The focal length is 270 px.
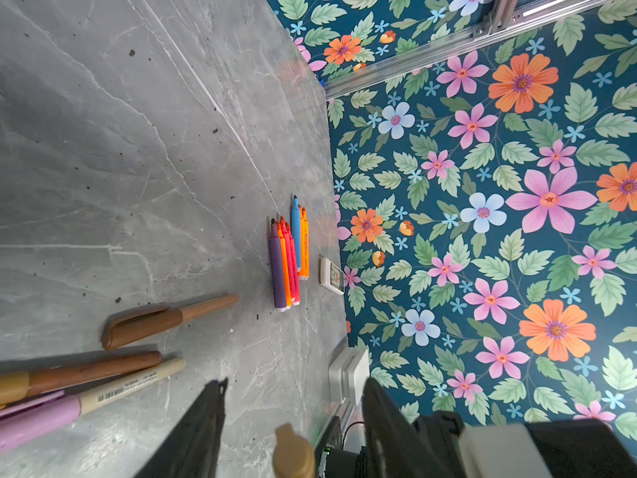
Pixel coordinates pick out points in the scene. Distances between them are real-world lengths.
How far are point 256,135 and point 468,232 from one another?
551 mm

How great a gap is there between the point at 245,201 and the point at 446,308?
58.0cm

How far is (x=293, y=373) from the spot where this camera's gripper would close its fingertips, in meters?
0.35

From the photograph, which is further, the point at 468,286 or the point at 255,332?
the point at 468,286

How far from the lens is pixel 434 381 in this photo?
69.9cm

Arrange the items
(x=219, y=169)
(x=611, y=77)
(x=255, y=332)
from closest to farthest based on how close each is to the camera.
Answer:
(x=219, y=169) → (x=255, y=332) → (x=611, y=77)

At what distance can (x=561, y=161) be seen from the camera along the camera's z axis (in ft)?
2.01

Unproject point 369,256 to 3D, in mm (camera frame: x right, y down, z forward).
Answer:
(136, 45, 755)

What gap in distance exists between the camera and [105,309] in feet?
0.56

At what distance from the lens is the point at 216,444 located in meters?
0.08

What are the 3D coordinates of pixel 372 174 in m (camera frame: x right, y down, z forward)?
(0.143, -0.165, 0.749)

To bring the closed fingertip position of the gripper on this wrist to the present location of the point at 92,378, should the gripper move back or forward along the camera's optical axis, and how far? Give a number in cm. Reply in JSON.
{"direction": "forward", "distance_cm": 5.8}

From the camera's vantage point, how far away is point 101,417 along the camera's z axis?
0.528 feet

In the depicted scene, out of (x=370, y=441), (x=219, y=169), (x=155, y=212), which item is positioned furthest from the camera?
(x=219, y=169)

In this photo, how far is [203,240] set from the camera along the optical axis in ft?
0.85

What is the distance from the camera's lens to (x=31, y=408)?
0.13 meters

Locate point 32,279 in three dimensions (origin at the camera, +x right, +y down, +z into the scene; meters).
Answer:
(-0.161, 0.021, 0.135)

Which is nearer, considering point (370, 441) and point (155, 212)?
point (370, 441)

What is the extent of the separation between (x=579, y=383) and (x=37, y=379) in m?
0.86

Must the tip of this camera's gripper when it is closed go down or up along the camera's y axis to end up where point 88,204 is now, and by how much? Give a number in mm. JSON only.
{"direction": "up", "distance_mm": 74}

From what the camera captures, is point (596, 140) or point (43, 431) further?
point (596, 140)

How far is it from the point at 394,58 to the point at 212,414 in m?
0.81

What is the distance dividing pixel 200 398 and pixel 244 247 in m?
0.25

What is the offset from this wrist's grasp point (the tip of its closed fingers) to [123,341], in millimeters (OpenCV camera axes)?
(-123, 13, 76)

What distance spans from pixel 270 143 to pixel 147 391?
1.093 ft

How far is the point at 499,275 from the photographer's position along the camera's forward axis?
653 millimetres

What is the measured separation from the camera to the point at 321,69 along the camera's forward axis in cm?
69.0
